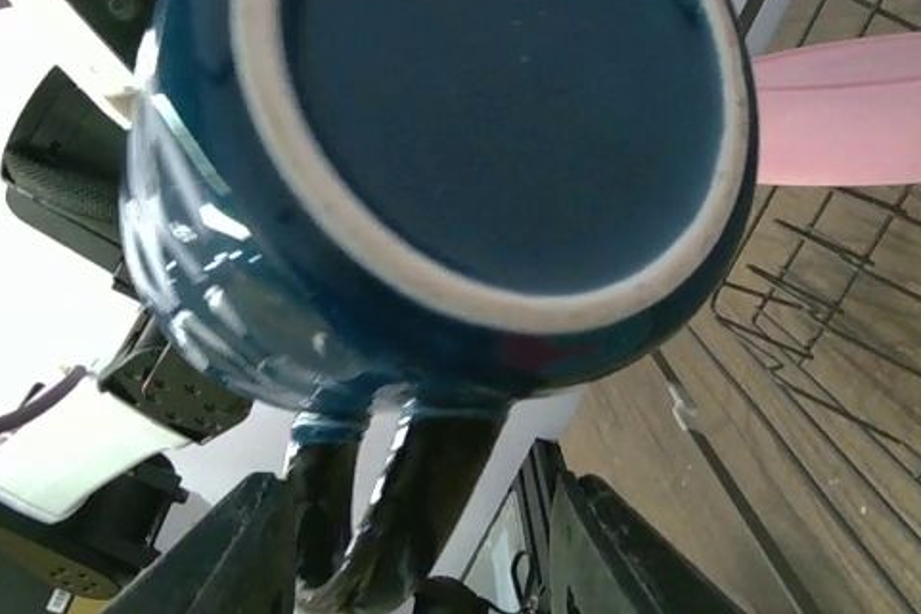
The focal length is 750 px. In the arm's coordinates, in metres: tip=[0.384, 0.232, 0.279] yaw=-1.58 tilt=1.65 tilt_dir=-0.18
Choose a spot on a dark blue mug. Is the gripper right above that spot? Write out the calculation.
Dark blue mug: pixel (443, 150)
Spot straight below the gripper: right of the image
Gap right in the image ≈ 0.043 m, after correcting for the viewing angle (in raw pixels, the point is left of the landing spot)
Gap up in the image ≈ 0.001 m
Image right, in the arm's axes = (cos(yaw), sin(yaw)) = (cos(-1.58), sin(-1.58)) = (-0.009, -1.000)
Image up, in the arm's axes = (-sin(yaw), cos(yaw)) = (1.000, -0.009)
Move = gap right × image right + gap up × image up = 0.043 × (-0.009, -1.000) + 0.001 × (1.000, -0.009) = (0.001, -0.043) m
New position = tip + move = (0.384, 0.232) + (0.001, -0.043) = (0.385, 0.189) m
Distance to move = √(0.001² + (-0.043)²) = 0.043 m
Lined up (within 0.02 m)? 0.043 ≥ 0.02, so no
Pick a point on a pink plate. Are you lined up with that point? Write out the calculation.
Pink plate: pixel (906, 108)
Spot straight below the gripper: right of the image
Gap right in the image ≈ 0.102 m, after correcting for the viewing angle (in raw pixels, the point is left of the landing spot)
Gap up in the image ≈ 0.175 m
Image right, in the arm's axes = (cos(yaw), sin(yaw)) = (cos(-1.58), sin(-1.58)) = (-0.009, -1.000)
Image up, in the arm's axes = (-sin(yaw), cos(yaw)) = (1.000, -0.009)
Move = gap right × image right + gap up × image up = 0.102 × (-0.009, -1.000) + 0.175 × (1.000, -0.009) = (0.174, -0.104) m
New position = tip + move = (0.384, 0.232) + (0.174, -0.104) = (0.558, 0.128) m
Distance to move = √(0.174² + (-0.104)²) = 0.203 m
Lined up (within 0.02 m)? 0.203 ≥ 0.02, so no
